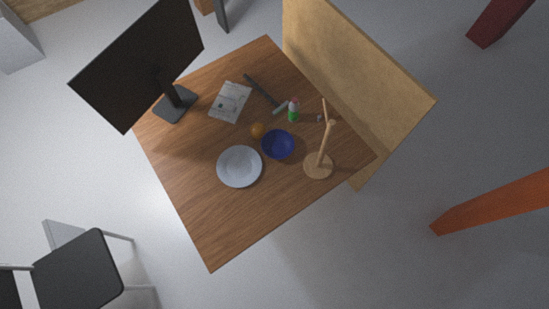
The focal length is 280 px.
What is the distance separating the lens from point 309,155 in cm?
140.1

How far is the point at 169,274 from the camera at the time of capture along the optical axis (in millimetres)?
2025

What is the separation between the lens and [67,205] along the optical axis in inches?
88.25

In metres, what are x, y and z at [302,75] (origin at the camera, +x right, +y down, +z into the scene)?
(0.162, -0.447, 1.615)

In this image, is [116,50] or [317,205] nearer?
[116,50]

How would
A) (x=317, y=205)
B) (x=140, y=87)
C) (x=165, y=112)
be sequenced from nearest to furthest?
(x=140, y=87), (x=165, y=112), (x=317, y=205)

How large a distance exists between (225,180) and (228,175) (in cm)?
3.5

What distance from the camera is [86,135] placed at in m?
2.491

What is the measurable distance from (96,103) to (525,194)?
74.22 inches

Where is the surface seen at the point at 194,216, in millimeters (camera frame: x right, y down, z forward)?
(-367, 285, 1304)

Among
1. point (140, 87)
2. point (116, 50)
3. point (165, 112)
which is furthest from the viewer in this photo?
point (165, 112)

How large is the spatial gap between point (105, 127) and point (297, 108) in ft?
6.466

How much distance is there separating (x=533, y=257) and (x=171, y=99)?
8.664 feet

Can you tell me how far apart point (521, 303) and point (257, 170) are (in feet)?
6.707

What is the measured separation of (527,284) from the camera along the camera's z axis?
1956 millimetres

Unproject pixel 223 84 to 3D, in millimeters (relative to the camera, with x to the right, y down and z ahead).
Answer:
(-281, -386, 1579)

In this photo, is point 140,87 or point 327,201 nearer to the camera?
point 140,87

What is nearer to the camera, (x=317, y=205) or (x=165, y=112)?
(x=165, y=112)

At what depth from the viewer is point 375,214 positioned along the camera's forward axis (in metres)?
2.168

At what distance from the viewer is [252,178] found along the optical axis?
1359 mm

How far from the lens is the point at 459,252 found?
2047mm

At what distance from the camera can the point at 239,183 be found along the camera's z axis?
1351 mm

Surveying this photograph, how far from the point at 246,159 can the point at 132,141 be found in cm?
152.1
